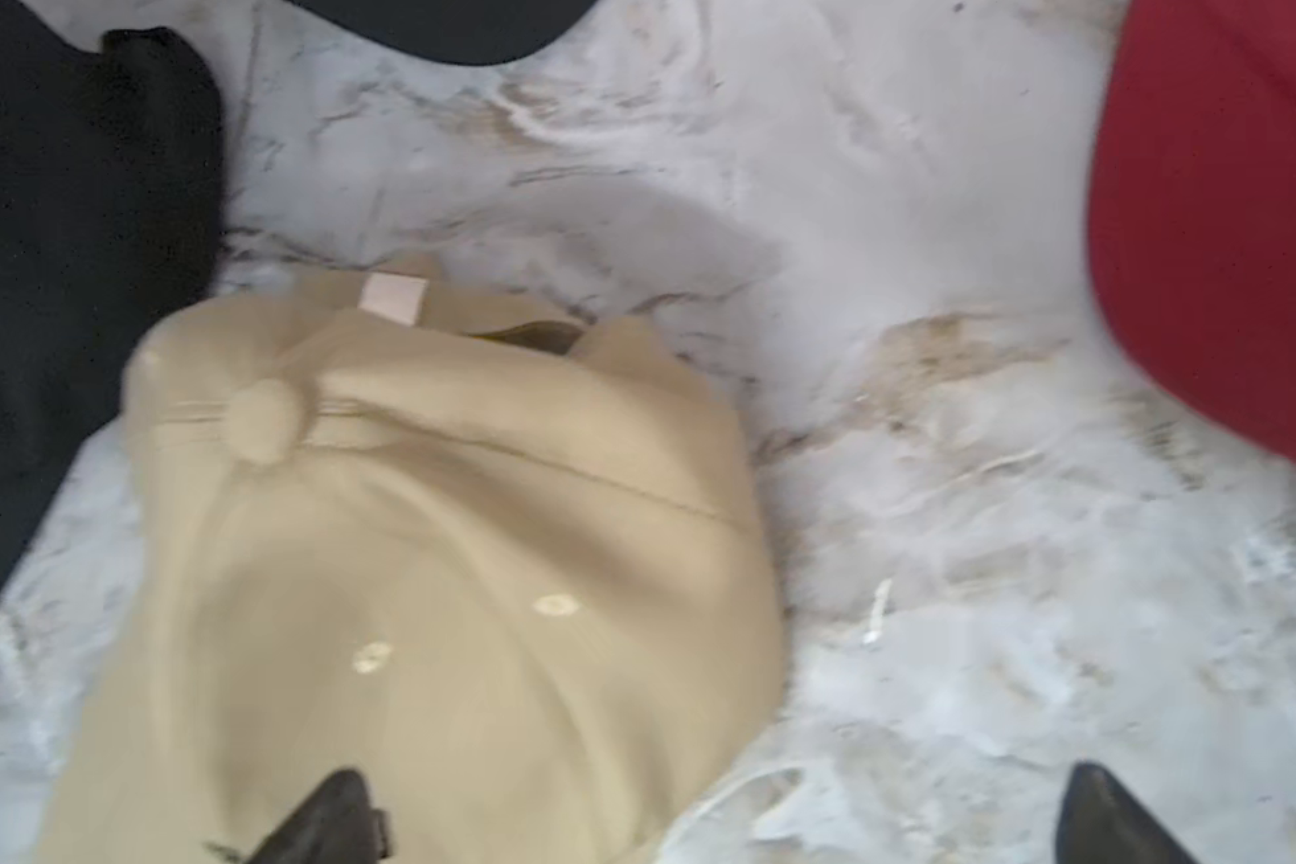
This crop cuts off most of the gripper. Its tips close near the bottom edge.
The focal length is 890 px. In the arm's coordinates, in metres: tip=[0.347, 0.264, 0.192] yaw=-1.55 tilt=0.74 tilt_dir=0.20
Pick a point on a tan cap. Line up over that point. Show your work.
Tan cap: pixel (429, 565)
Where the gripper would land: (813, 660)
Error right in the image: about -0.078 m
Error up in the image: about 0.024 m
Image right, in the arm's axes = (cos(yaw), sin(yaw)) = (cos(-1.55), sin(-1.55)) = (0.021, -1.000)
Image up, in the arm's axes = (-sin(yaw), cos(yaw)) = (1.000, 0.021)
Move = error right * image right + error up * image up = -0.078 * (0.021, -1.000) + 0.024 * (1.000, 0.021) = (0.022, 0.079) m
Target = tip + move = (0.347, 0.264) + (0.022, 0.079) = (0.369, 0.343) m
Length of the move = sqrt(0.022^2 + 0.079^2) = 0.082 m
Lined up already (within 0.02 m)? 0.082 >= 0.02, so no
